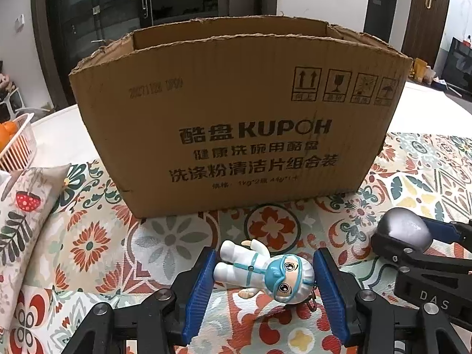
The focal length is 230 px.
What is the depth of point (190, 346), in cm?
12.6
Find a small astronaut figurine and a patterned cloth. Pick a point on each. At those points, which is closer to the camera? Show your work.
Small astronaut figurine: at (263, 271), depth: about 10.7 cm
Patterned cloth: at (84, 247), depth: about 16.7 cm
Comparison: 10.7 < 16.7
Answer: small astronaut figurine
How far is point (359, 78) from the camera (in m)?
0.124
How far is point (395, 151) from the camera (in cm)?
28.5
